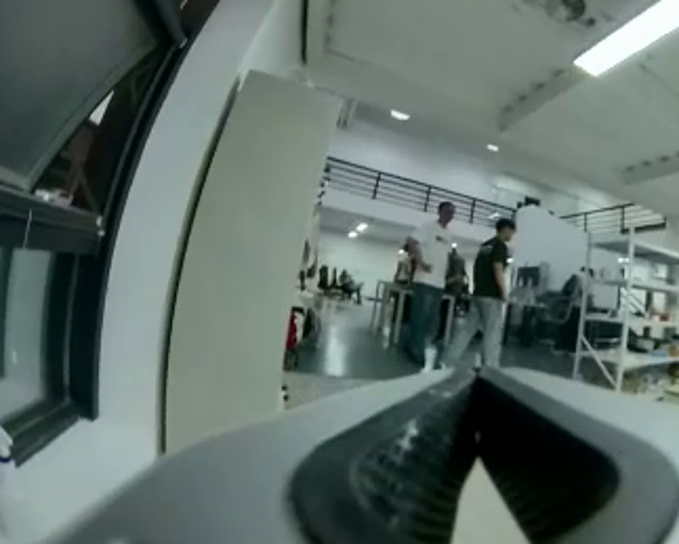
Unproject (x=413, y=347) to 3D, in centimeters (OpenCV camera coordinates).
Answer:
(72.3, 80.0, 324.8)

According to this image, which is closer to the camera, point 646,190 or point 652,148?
point 652,148

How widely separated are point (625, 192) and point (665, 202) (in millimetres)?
731

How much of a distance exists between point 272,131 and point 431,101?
6.078ft

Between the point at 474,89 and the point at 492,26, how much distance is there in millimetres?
749

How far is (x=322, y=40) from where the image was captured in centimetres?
213.1

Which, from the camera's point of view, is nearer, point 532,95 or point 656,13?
point 656,13

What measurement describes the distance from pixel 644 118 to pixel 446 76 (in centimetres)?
179.5

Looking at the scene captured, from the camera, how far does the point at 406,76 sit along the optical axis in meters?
2.32

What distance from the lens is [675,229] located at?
8.250ft

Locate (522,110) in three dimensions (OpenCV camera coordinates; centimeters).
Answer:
(143.7, -133.7, 206.3)

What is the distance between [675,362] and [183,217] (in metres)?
4.87

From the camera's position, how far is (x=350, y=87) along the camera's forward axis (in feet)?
7.68

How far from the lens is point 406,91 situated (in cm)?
236.7

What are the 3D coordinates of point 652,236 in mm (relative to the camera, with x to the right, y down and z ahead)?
(4053, -316, 2804)

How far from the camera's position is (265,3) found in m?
1.15

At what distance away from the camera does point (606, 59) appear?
3.228ft

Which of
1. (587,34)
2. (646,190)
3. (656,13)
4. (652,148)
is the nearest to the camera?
(656,13)

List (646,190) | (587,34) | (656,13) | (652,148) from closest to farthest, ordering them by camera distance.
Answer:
(656,13) < (587,34) < (652,148) < (646,190)

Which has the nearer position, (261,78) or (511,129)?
(261,78)

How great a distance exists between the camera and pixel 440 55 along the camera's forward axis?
1912 millimetres

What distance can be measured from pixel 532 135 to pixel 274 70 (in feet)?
7.67

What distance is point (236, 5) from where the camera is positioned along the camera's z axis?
3.707 feet
